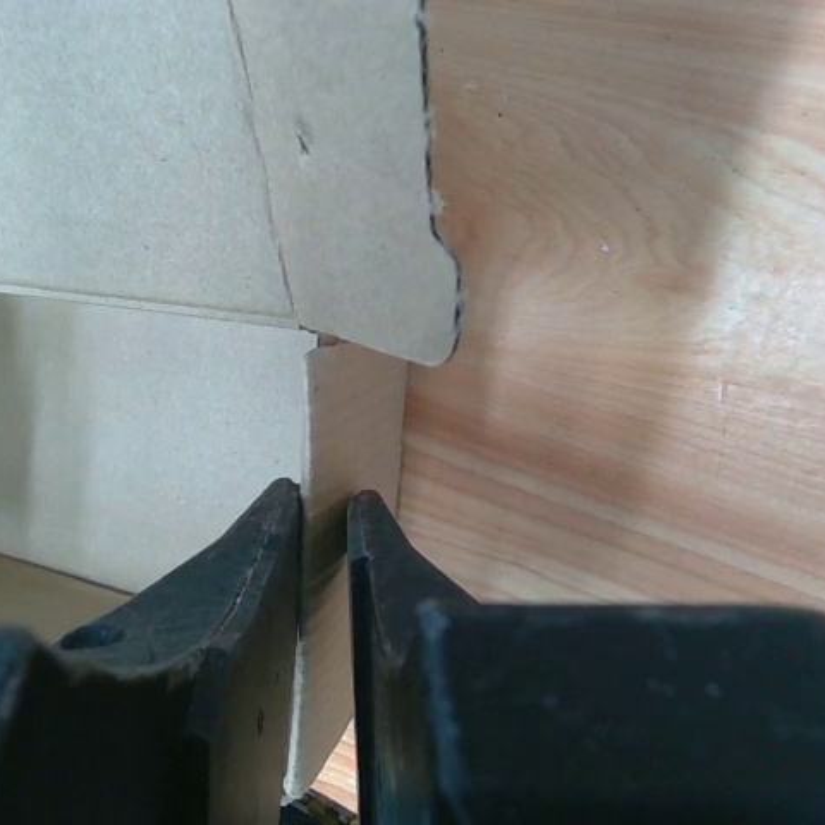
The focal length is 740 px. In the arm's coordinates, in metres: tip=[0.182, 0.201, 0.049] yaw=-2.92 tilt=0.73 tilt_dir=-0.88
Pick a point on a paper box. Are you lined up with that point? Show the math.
Paper box: pixel (9, 155)
Spot straight below the gripper: (387, 448)
Error right in the image ≈ -0.045 m
Error up in the image ≈ 0.067 m
Image right, in the arm's axes = (cos(yaw), sin(yaw)) = (cos(-2.92), sin(-2.92)) = (-0.976, -0.220)
Image up, in the arm's axes = (-sin(yaw), cos(yaw)) = (0.220, -0.976)
Move = error right × image right + error up × image up = -0.045 × (-0.976, -0.220) + 0.067 × (0.220, -0.976) = (0.059, -0.055) m
New position = tip + move = (0.182, 0.201) + (0.059, -0.055) = (0.241, 0.146) m
Distance to move = √(0.059² + (-0.055)²) = 0.081 m
Lined up (within 0.02 m)? 0.081 ≥ 0.02, so no
